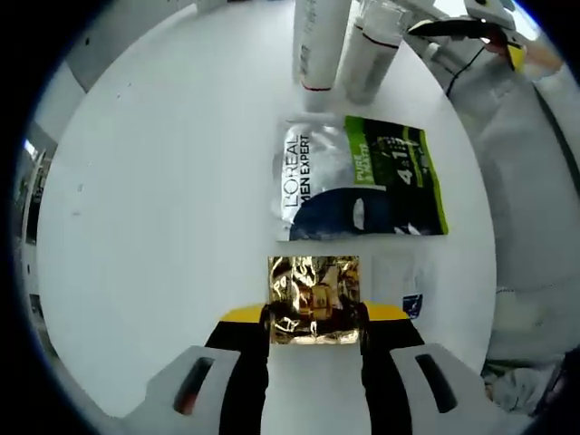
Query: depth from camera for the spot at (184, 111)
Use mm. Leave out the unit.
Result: 156
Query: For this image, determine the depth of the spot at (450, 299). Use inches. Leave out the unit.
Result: 5.3
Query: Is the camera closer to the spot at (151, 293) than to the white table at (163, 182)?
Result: yes
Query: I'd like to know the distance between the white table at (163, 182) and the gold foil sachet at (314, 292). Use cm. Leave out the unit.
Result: 16.3
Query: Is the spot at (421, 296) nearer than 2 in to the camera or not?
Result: no
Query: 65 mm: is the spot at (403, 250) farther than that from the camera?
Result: yes
